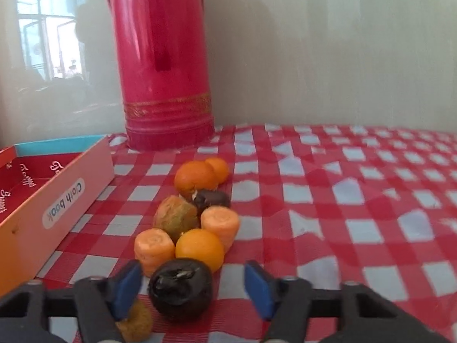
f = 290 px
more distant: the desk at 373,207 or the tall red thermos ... tall red thermos
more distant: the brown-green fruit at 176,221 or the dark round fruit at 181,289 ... brown-green fruit
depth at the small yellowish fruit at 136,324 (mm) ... 141
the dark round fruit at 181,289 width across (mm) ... 37
